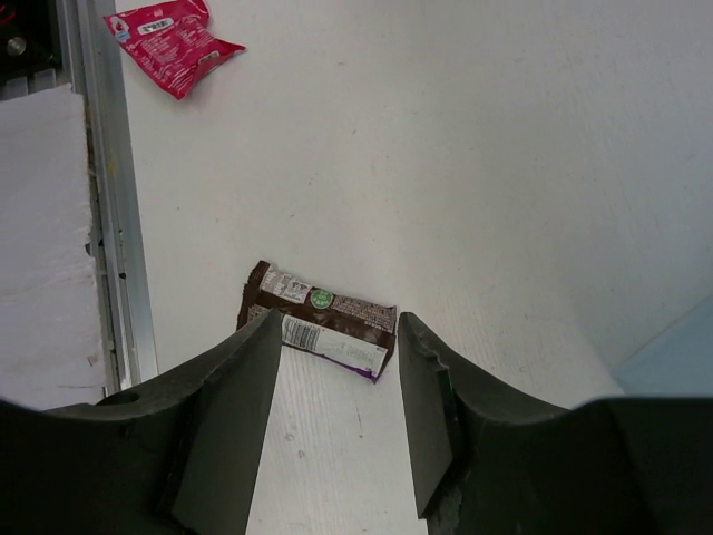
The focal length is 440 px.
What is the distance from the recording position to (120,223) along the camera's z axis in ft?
1.292

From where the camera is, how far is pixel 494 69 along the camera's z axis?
0.370 meters

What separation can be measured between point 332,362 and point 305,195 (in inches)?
5.52

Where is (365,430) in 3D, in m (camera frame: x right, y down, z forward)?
(0.007, 0.119, 0.332)

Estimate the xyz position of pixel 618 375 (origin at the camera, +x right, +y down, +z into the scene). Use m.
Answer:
(0.193, 0.074, 0.318)

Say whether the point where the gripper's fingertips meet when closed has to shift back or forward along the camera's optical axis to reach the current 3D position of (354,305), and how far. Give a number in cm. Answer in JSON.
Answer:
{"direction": "forward", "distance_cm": 18.1}

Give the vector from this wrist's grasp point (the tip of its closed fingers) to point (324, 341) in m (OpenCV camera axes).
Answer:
(-0.018, 0.034, 0.177)

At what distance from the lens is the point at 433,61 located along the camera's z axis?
37.7 cm

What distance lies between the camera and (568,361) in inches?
12.76

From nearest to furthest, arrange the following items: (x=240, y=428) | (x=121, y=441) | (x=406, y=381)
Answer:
(x=121, y=441)
(x=240, y=428)
(x=406, y=381)

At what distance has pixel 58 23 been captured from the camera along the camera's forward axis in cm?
42.8

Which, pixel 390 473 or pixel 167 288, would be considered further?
pixel 167 288

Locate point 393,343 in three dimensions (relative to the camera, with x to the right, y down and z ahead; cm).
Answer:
(2.8, 5.4, 33.6)

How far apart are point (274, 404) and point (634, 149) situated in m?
0.350

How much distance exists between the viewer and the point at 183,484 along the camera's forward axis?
0.222ft

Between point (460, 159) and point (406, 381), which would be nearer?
point (406, 381)

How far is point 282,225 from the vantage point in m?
0.367

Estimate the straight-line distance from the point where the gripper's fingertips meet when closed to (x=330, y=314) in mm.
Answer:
180

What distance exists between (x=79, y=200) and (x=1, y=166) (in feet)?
0.315

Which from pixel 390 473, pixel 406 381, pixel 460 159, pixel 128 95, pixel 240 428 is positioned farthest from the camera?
pixel 128 95

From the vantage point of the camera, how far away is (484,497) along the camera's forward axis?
6.1 centimetres

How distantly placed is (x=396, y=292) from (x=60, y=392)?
0.952 ft

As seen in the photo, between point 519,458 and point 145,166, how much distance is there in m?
0.417

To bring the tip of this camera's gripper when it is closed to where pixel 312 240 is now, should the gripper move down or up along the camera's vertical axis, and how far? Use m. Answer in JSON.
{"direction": "up", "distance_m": 0.045}

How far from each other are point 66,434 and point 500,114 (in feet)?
1.254

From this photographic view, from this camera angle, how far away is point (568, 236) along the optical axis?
0.340 metres

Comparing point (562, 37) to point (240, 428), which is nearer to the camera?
point (240, 428)
